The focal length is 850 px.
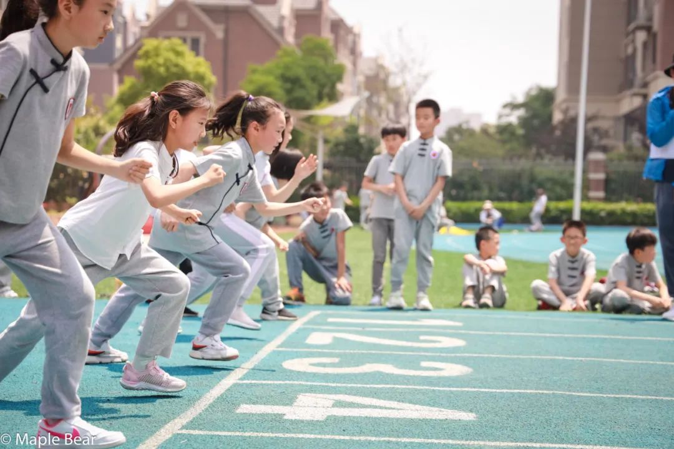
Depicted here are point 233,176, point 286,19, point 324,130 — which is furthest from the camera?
point 286,19

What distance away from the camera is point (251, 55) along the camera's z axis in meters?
53.2

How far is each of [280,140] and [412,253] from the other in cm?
1297

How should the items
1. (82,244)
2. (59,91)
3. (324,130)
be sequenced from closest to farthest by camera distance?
(59,91) < (82,244) < (324,130)

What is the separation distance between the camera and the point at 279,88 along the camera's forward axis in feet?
138

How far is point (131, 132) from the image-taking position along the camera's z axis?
14.8 feet

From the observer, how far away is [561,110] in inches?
2447

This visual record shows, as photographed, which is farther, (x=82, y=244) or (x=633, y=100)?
(x=633, y=100)

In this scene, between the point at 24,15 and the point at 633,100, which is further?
the point at 633,100

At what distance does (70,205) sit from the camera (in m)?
30.0

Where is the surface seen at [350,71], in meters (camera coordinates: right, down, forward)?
(1.21, -13.78, 76.06)

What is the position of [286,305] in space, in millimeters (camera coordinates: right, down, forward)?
(-582, 924, 9672)

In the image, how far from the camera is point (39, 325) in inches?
148

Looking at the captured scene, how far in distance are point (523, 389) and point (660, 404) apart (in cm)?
76

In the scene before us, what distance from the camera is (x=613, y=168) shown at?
4294 cm

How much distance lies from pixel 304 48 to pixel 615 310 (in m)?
38.1

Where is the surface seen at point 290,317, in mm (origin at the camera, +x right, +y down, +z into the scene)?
(-448, 899, 8148)

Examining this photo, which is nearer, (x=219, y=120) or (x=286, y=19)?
(x=219, y=120)

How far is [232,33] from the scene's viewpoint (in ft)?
175

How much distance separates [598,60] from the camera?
6500 cm

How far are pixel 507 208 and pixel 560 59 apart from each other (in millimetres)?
34980

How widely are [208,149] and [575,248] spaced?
4.58m

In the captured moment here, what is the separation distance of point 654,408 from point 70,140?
3330mm
